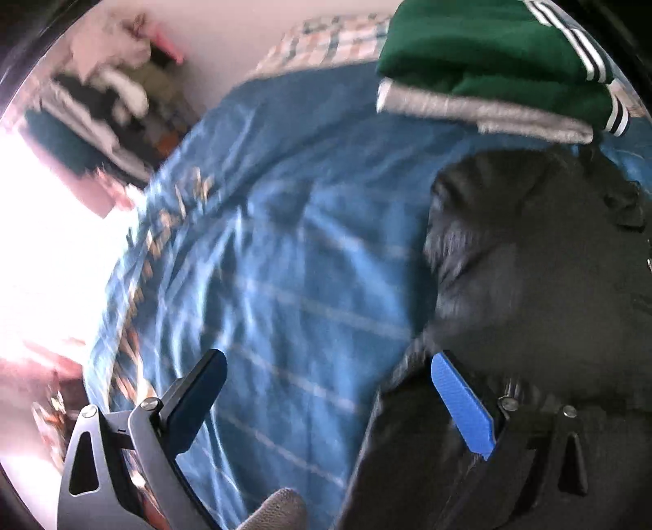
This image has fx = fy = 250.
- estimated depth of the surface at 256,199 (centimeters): 31.7
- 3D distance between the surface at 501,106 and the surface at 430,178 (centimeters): 14.7
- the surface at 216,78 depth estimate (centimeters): 102.6
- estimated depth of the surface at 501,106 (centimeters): 19.0
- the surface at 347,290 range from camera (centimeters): 22.9
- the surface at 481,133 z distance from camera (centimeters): 24.4
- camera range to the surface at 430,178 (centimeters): 24.3
